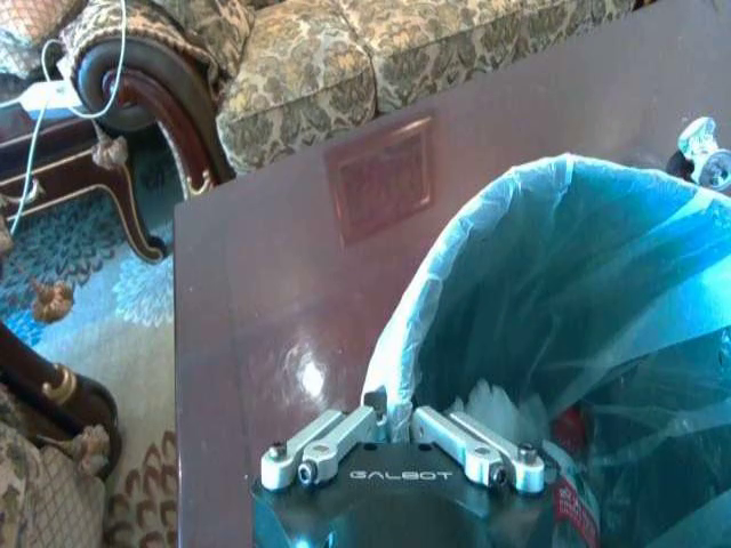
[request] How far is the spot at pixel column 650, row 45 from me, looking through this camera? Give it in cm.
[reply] 92.9 cm.
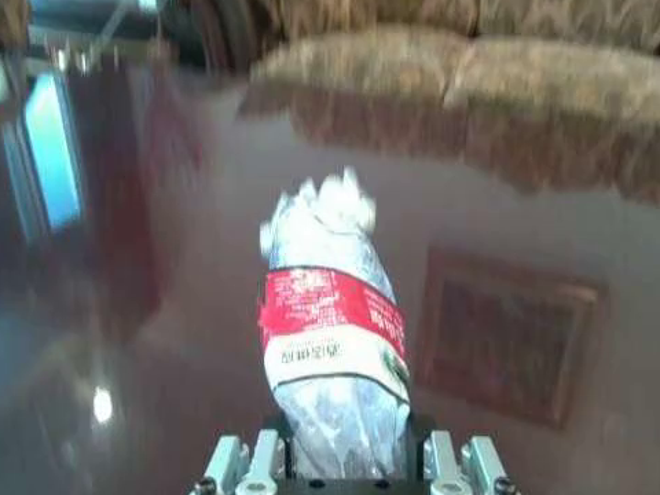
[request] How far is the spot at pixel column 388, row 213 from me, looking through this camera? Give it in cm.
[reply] 43.5 cm.
